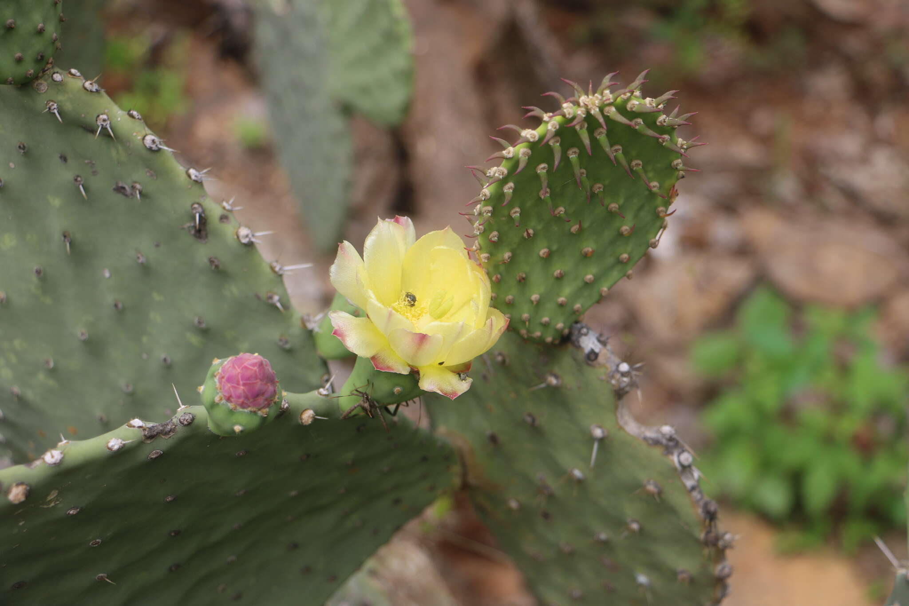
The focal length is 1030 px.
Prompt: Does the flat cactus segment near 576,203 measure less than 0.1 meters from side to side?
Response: yes

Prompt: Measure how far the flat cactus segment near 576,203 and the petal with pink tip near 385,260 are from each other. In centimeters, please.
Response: 9.2 centimeters

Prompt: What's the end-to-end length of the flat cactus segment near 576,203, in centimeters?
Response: 11.8 centimeters

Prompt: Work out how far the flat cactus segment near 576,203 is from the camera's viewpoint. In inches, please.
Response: 17.0 inches

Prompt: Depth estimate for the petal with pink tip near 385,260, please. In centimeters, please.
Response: 38.9 centimeters

